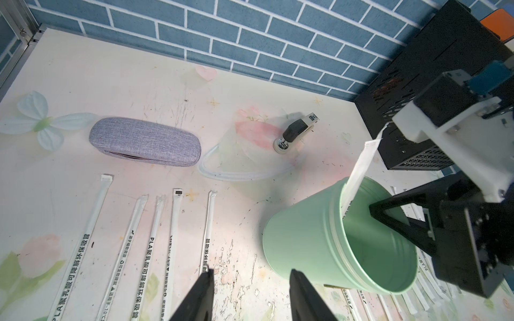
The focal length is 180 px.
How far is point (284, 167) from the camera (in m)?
0.40
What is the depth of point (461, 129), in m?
0.12
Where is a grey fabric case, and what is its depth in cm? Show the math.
Position in the image: (127, 138)
Endpoints: (141, 161), (148, 122)
Size in the image = √((148 − 141)² + (161 − 122)²) = 40 px
Physical size ≈ 6.2 cm
Depth = focal length × physical size / size in the image = 180 × 6.2 / 40 = 27.9 cm
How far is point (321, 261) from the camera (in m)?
0.18
